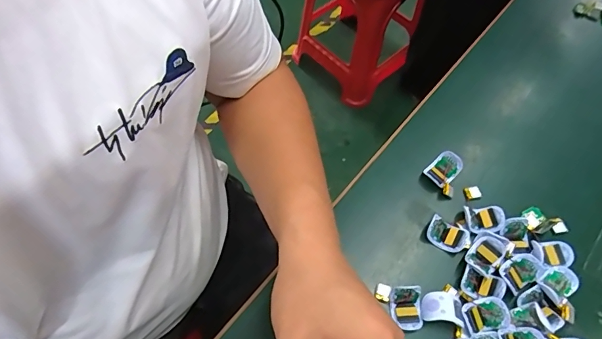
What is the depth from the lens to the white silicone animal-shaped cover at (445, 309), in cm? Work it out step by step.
Edge pixels: (420, 309), (461, 309)
True size across the line of sight ≈ 4.1 cm
Size in the image = 461 − 420 = 41 px
Focal length ≈ 400 px
Depth = focal length × true size / size in the image = 400 × 4.1 / 41 = 40.0 cm
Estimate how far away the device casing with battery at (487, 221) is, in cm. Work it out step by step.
Edge pixels: (465, 219), (505, 219)
True size across the line of sight ≈ 4.4 cm
Size in the image = 505 − 465 = 40 px
Depth = focal length × true size / size in the image = 400 × 4.4 / 40 = 44.0 cm
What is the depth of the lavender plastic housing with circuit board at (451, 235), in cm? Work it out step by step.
Edge pixels: (427, 225), (469, 247)
True size across the line of sight ≈ 5.1 cm
Size in the image = √((469 − 427)² + (247 − 225)²) = 47 px
Depth = focal length × true size / size in the image = 400 × 5.1 / 47 = 43.4 cm
